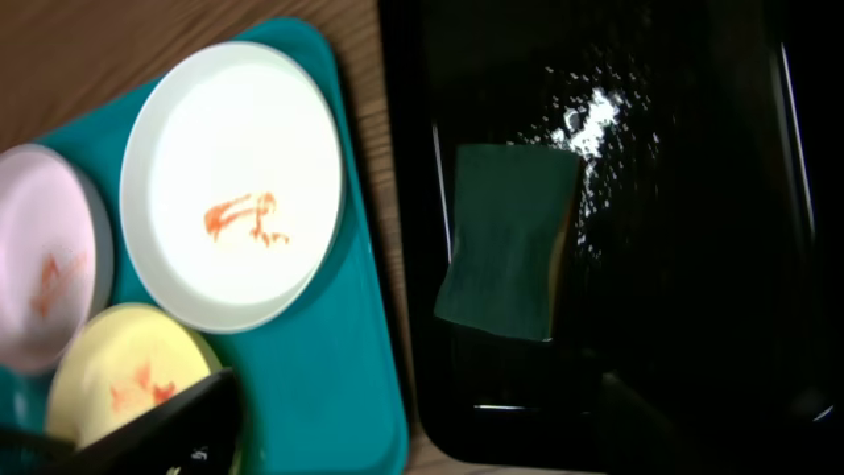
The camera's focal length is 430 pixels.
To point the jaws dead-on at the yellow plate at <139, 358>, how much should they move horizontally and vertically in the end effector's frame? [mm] Move the gripper 214 millimeters left and 148 millimeters down.
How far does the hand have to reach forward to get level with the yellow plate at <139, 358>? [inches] About 7.2 inches, forward only.
